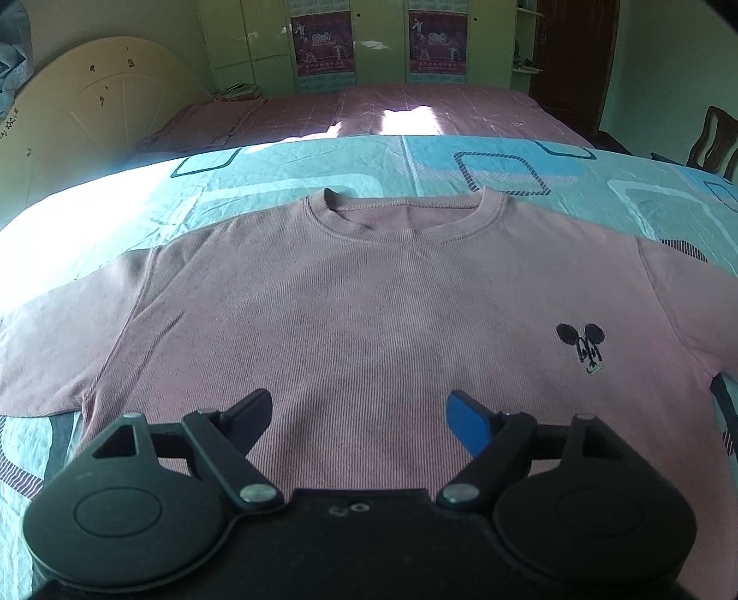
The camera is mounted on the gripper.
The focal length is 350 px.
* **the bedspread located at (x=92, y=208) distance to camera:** 422 mm
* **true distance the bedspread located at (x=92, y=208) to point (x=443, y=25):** 2301 mm
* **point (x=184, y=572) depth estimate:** 36 mm
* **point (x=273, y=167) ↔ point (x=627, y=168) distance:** 560 mm
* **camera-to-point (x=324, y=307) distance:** 254 mm
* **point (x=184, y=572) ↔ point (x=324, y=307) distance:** 222 mm
